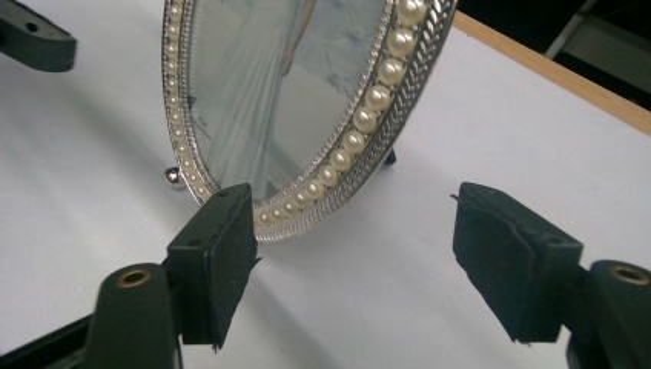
the surface at [631, 74] or the surface at [97, 85] in front: The surface at [97, 85]
farther from lens, the surface at [401, 342] or the surface at [430, 254]: The surface at [430, 254]
depth of the surface at [120, 54]: 238 mm
the surface at [438, 300] depth value: 168 mm
depth to the surface at [455, 73]: 303 mm
the surface at [430, 254] distance from the surface at [455, 73]: 194 mm
